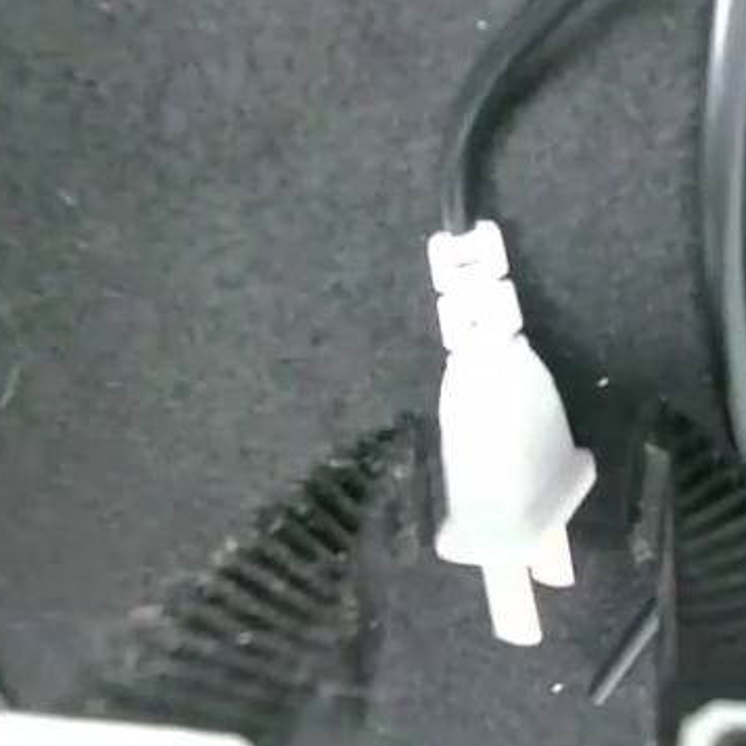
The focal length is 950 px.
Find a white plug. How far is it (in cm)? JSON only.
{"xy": [519, 475], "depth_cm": 11.5}
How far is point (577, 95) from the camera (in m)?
0.108
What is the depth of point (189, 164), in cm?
11.4
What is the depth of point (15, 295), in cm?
12.4
